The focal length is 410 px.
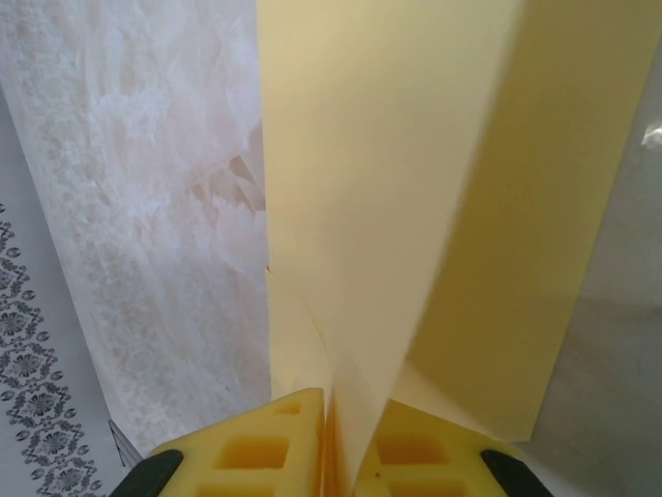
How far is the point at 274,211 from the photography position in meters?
0.130

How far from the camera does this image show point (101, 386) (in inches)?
20.99

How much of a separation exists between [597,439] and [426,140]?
6.5 cm

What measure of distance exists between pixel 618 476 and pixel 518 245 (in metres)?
0.047

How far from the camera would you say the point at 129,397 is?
407 millimetres

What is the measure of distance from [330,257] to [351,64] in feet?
0.160

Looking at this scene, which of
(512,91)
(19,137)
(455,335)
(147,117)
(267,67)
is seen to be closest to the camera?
(512,91)

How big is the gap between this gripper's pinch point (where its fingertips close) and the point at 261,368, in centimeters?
8.3

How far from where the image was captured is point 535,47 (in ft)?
0.203

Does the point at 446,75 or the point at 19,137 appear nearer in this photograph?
the point at 446,75

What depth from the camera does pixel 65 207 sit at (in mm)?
382

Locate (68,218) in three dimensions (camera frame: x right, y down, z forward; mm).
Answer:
(-254, -33, 389)

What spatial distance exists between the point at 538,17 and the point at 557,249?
0.120 feet

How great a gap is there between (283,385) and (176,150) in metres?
0.107

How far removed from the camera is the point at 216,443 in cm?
6.6

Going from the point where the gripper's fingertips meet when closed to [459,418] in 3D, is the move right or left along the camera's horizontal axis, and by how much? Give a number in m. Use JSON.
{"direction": "right", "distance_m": 0.029}

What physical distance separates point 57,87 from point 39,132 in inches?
4.43

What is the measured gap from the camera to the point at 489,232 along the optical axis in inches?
2.97

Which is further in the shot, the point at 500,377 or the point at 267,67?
the point at 267,67

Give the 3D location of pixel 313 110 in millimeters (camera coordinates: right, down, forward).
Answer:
(-4, -36, 102)

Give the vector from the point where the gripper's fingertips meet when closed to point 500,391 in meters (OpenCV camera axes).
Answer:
(0.035, -0.006, -0.009)

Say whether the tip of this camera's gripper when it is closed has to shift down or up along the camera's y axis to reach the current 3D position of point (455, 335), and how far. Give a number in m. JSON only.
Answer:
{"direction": "up", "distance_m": 0.018}

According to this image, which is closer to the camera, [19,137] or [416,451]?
[416,451]

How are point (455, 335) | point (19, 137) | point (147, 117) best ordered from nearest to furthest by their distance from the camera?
1. point (455, 335)
2. point (147, 117)
3. point (19, 137)

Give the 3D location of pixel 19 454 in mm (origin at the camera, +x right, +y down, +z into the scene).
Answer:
(-405, 261, 522)

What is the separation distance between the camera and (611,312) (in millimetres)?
68

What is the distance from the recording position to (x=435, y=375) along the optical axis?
93 mm
